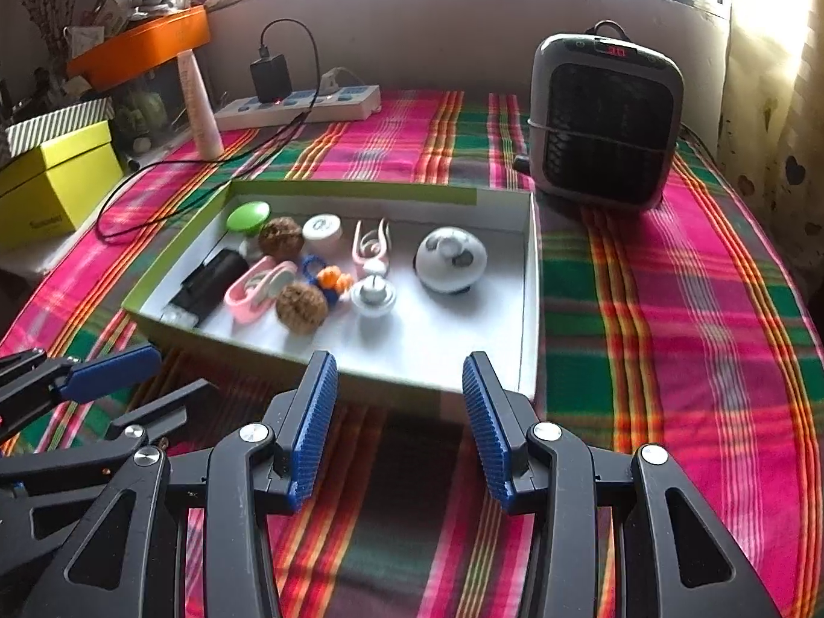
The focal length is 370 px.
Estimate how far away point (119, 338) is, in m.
0.217
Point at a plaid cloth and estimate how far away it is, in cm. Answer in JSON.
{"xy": [681, 338], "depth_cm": 17.3}
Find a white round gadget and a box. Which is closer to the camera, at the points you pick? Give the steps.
White round gadget: at (450, 256), depth: about 21.5 cm
Box: at (400, 359), depth: about 19.1 cm
Depths: 19.1 < 21.5
Answer: box
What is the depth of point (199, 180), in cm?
37.6
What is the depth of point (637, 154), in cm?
21.8
